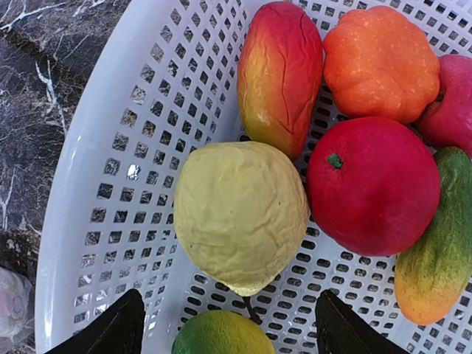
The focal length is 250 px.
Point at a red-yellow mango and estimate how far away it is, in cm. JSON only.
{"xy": [279, 74], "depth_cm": 13.1}
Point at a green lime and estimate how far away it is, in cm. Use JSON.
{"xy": [221, 335], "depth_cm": 11.4}
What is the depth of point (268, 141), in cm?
14.0
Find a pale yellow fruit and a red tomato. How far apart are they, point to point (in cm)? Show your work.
Pale yellow fruit: pixel (240, 214), depth ≈ 10.3 cm
Red tomato: pixel (372, 184), depth ≈ 10.3 cm
Difference in the image plane ≈ 6.2 cm
Depth difference = 10.3 − 10.3 = 0.0 cm
Distance = √(difference in the image plane² + depth difference²) = √(6.2² + 0.0²) = 6.2 cm
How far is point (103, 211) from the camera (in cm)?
9.3
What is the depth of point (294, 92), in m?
0.133
